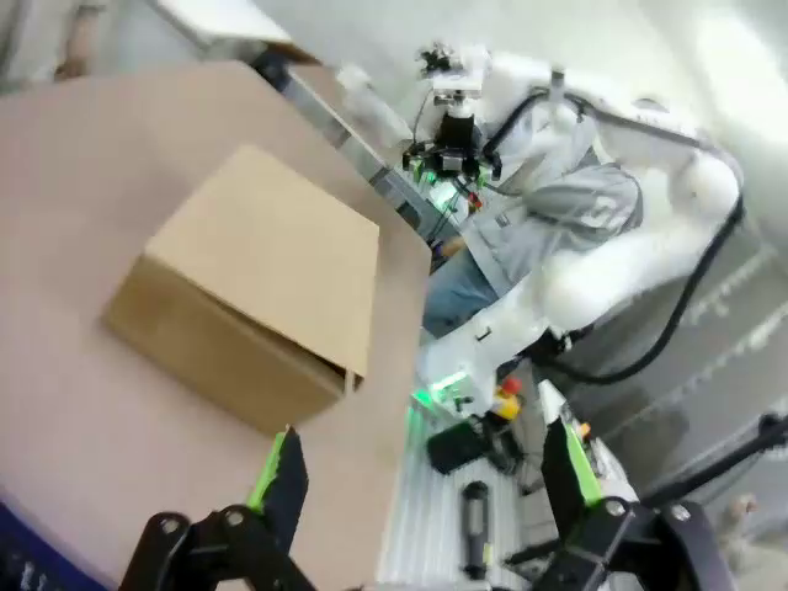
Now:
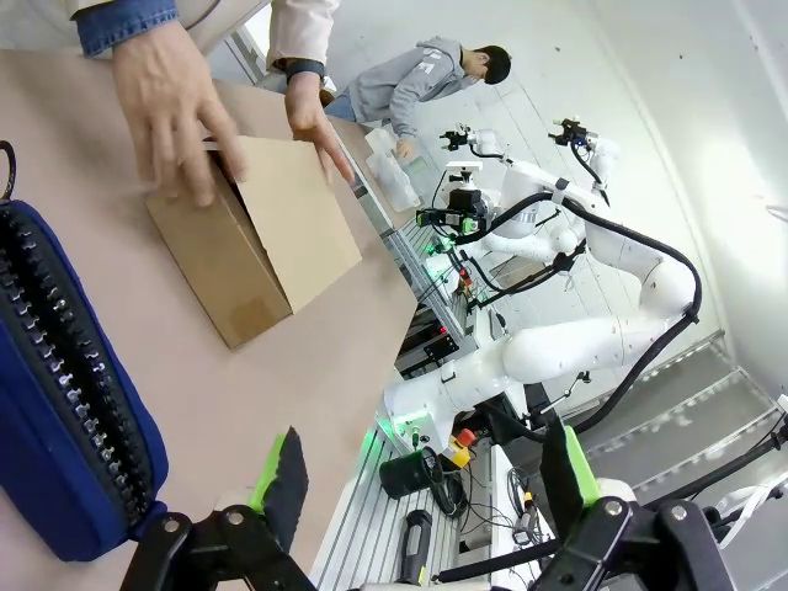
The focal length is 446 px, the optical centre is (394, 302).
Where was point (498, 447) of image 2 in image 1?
[546, 382]
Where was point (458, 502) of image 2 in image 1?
[515, 457]
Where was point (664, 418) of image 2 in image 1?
[701, 307]
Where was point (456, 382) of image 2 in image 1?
[492, 337]
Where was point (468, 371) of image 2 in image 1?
[503, 321]
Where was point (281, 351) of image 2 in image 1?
hidden
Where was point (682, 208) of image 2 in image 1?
[682, 91]
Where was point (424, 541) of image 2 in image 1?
[485, 515]
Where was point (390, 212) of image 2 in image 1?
[380, 150]
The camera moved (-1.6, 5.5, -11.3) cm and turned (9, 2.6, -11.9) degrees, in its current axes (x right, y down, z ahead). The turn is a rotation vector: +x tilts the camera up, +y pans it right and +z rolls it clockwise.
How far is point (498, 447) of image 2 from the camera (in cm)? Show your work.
Match in image 1: (546, 382)
Lens distortion: too large to triangulate
Depth by eye ≈ 126.3 cm
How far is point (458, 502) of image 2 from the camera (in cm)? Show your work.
Match in image 1: (515, 457)
Lens distortion: too large to triangulate
Depth by eye ≈ 102.2 cm
